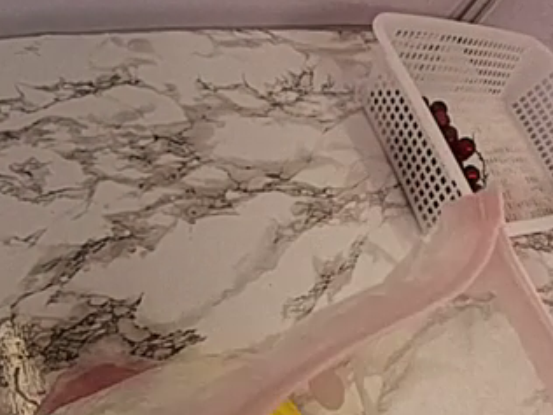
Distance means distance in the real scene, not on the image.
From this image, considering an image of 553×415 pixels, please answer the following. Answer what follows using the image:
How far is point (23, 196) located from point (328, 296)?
0.269 meters

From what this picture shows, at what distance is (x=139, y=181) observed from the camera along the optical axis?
48.8 centimetres

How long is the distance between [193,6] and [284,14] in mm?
129

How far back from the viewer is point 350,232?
1.844 feet

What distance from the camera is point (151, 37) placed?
1.905 feet

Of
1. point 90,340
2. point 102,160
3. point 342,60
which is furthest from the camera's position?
point 342,60

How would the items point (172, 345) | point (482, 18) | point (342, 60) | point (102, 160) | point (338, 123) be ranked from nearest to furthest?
point (172, 345) < point (102, 160) < point (338, 123) < point (342, 60) < point (482, 18)

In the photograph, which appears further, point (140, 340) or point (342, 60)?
point (342, 60)

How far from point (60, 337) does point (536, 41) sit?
70.3cm

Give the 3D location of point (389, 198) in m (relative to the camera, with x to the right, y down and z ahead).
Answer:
(0.117, -0.008, 0.607)

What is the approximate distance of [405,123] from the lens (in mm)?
581

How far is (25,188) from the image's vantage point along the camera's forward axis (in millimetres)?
438

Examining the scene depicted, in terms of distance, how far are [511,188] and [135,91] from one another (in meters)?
0.472

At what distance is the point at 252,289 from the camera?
483 mm

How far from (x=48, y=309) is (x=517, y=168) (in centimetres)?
60.1

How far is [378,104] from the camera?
2.045 feet

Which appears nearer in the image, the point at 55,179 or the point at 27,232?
the point at 27,232

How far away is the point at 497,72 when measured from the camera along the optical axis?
0.760 m

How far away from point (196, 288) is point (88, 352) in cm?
10.3

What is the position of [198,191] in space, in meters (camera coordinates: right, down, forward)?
(-0.068, -0.014, 0.509)

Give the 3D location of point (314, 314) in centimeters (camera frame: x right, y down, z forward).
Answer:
(3.3, 9.0, 49.6)

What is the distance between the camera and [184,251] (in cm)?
47.3
